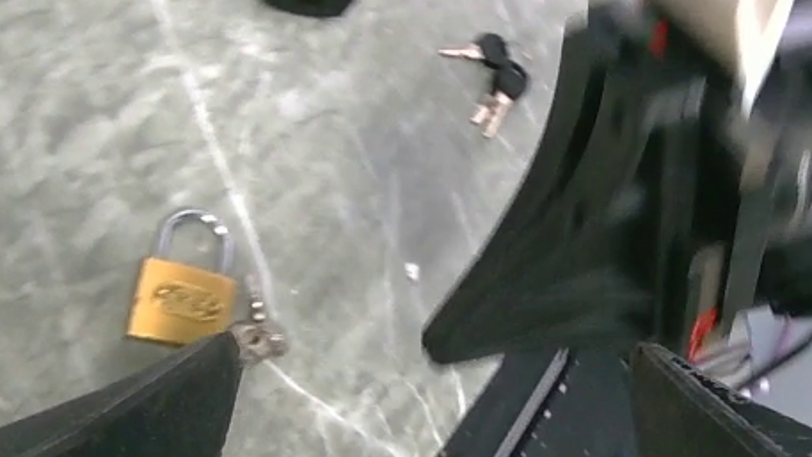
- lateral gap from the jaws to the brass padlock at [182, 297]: Left by 102 mm
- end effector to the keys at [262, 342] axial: 84 mm
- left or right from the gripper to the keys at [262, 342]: Left
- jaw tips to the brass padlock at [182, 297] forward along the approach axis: 80 mm
